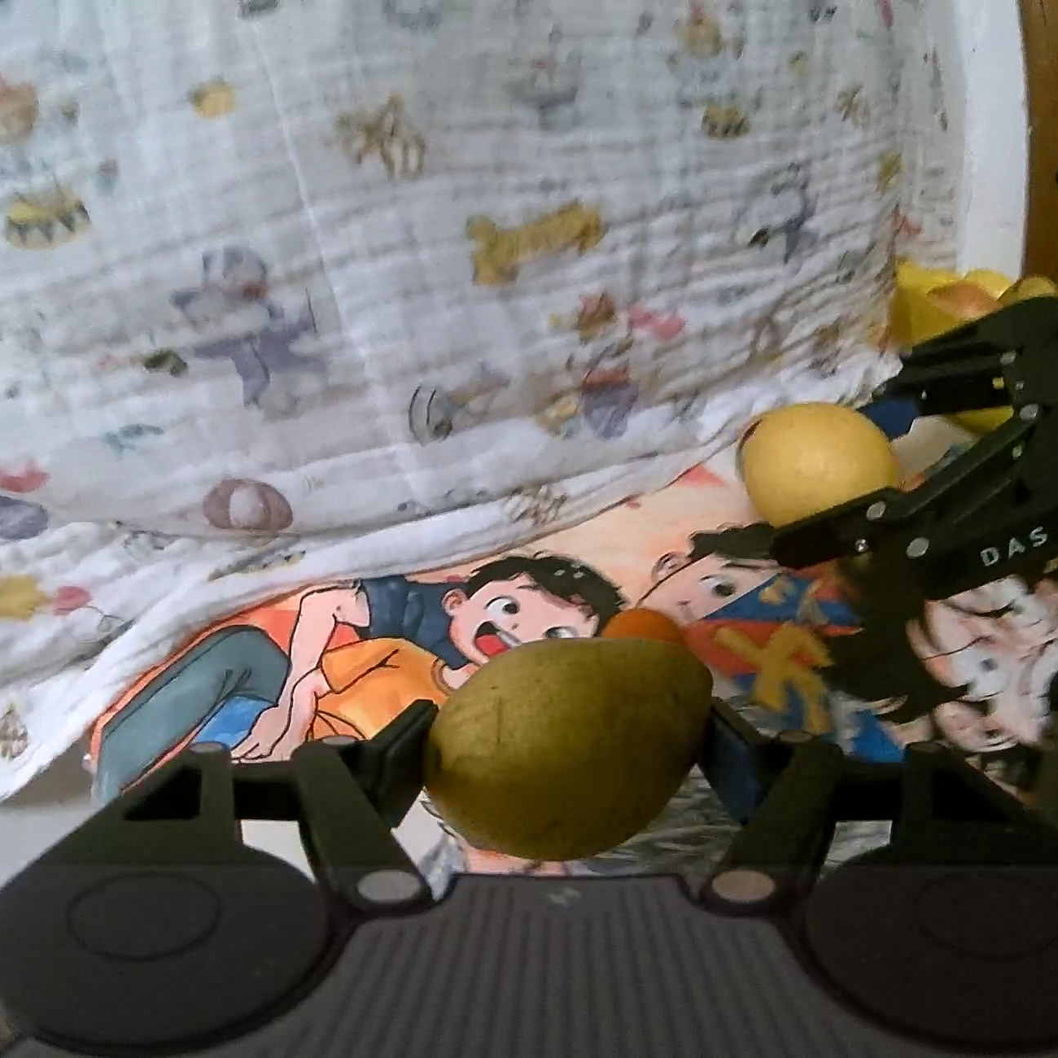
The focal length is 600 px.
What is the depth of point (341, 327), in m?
0.21
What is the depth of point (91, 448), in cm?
18.3
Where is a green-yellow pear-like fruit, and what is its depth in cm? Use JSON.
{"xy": [567, 744], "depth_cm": 11.7}
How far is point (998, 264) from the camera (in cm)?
43.8
